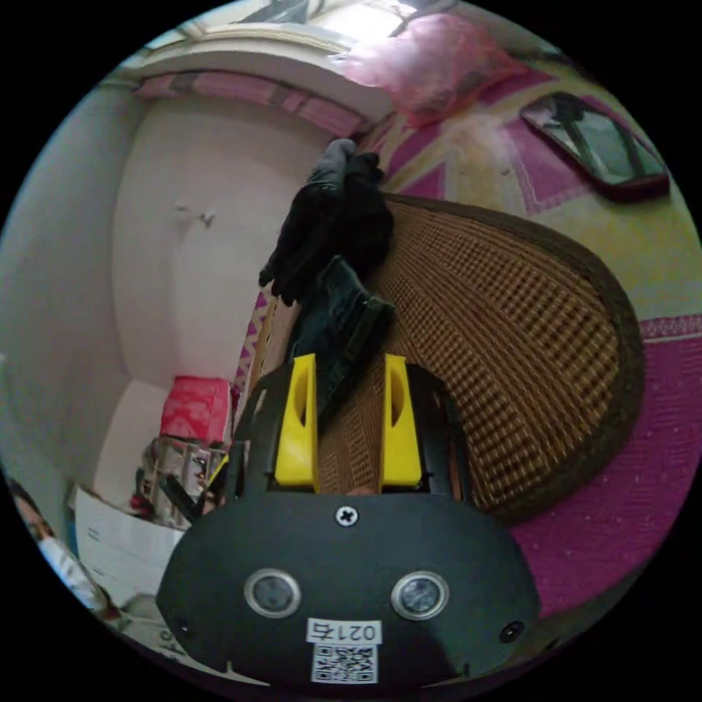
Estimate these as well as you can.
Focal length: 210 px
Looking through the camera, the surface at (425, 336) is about 16.8 centimetres away.
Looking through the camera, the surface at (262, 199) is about 147.7 centimetres away.
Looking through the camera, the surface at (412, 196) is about 24.6 centimetres away.
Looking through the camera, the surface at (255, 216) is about 155.9 centimetres away.
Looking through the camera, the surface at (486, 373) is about 11.4 centimetres away.
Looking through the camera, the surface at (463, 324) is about 13.8 centimetres away.
